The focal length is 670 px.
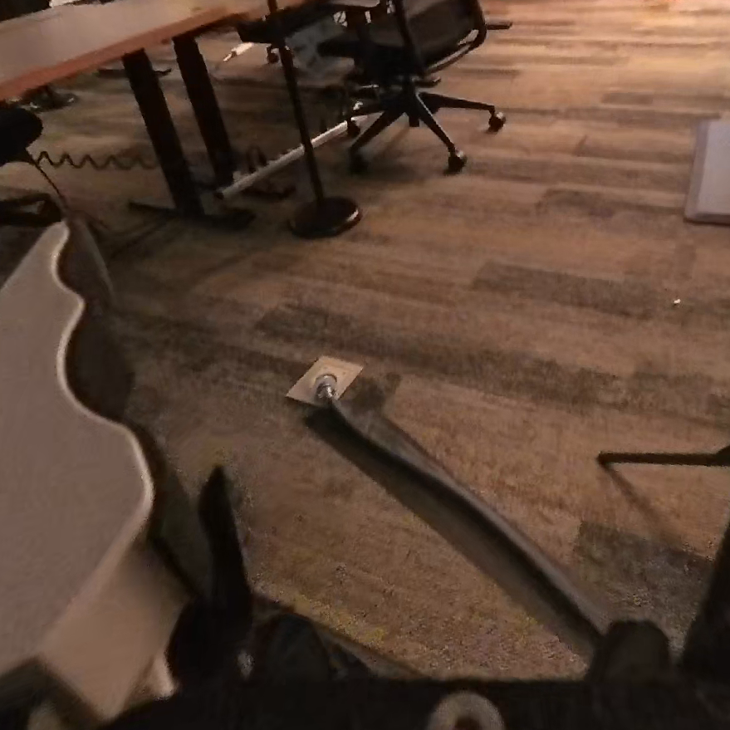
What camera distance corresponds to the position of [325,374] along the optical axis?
5.362ft

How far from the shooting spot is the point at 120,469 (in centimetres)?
8.2

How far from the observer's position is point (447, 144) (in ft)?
7.832

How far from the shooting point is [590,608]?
111.3cm

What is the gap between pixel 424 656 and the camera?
112.7cm

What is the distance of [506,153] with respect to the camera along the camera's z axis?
8.028 ft

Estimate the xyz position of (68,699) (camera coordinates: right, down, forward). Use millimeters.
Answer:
(-24, 28, 67)

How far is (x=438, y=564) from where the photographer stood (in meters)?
1.237

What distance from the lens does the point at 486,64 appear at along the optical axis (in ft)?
10.924

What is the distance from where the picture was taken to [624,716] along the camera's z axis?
53 mm
